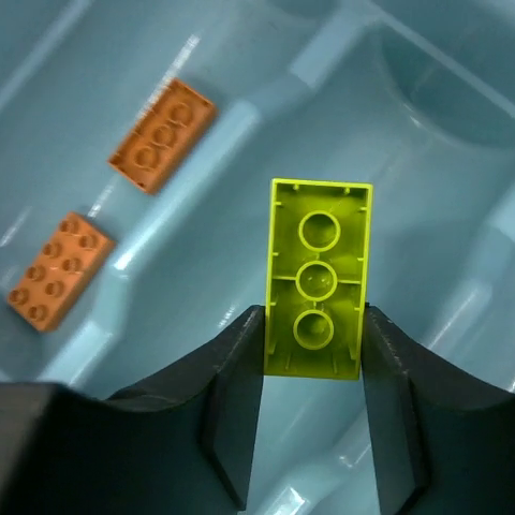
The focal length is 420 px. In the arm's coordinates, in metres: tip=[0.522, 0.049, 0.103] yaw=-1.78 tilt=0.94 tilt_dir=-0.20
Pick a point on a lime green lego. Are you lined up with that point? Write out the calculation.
Lime green lego: pixel (319, 244)
Where the gripper would land if lowered vertically: (311, 315)
Offset right in the picture ≈ 0.003 m
Offset up in the picture ≈ 0.024 m
Picture right, in the arm's axes = (cos(yaw), sin(yaw)) = (cos(-1.78), sin(-1.78)) = (-0.208, -0.978)
Picture up, in the arm's axes = (-sin(yaw), cos(yaw)) = (0.978, -0.208)
Move = offset right × picture right + offset up × picture up = 0.003 × (-0.208, -0.978) + 0.024 × (0.978, -0.208) = (0.023, -0.008) m
New position = tip + move = (0.522, 0.049) + (0.023, -0.008) = (0.545, 0.041) m
Length of the move = √(0.023² + (-0.008)²) = 0.024 m
Lined up (within 0.02 m)? 0.024 ≥ 0.02, so no
